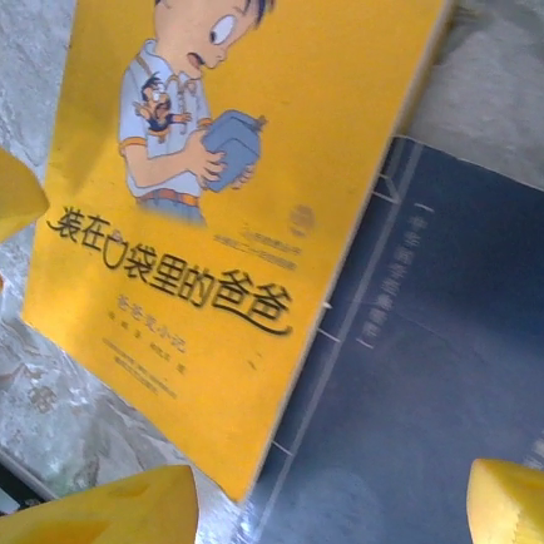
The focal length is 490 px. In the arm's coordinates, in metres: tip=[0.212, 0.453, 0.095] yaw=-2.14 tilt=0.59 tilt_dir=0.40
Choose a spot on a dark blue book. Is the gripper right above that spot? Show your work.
Dark blue book: at (476, 377)
Where the gripper would land: (441, 386)
Gap right in the image ≈ 0.012 m
Gap up in the image ≈ 0.004 m
Image right, in the arm's axes = (cos(yaw), sin(yaw)) = (cos(-2.14), sin(-2.14)) = (-0.539, -0.842)
Image up, in the arm's axes = (-sin(yaw), cos(yaw)) = (0.842, -0.539)
Move = gap right × image right + gap up × image up = 0.012 × (-0.539, -0.842) + 0.004 × (0.842, -0.539) = (-0.003, -0.012) m
Goal = tip + move = (0.212, 0.453) + (-0.003, -0.012) = (0.209, 0.441) m
Distance to move = √((-0.003)² + (-0.012)²) = 0.012 m
Lined up (within 0.02 m)? 0.012 < 0.02, so yes
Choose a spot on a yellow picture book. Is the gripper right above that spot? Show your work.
Yellow picture book: at (227, 164)
Where the gripper would land: (441, 386)
Gap right in the image ≈ -0.069 m
Gap up in the image ≈ 0.073 m
Image right, in the arm's axes = (cos(yaw), sin(yaw)) = (cos(-2.14), sin(-2.14)) = (-0.539, -0.842)
Image up, in the arm's axes = (-sin(yaw), cos(yaw)) = (0.842, -0.539)
Move = gap right × image right + gap up × image up = -0.069 × (-0.539, -0.842) + 0.073 × (0.842, -0.539) = (0.099, 0.019) m
Goal = tip + move = (0.212, 0.453) + (0.099, 0.019) = (0.311, 0.472) m
Distance to move = √(0.099² + 0.019²) = 0.101 m
Lined up (within 0.02 m)? 0.101 ≥ 0.02, so no
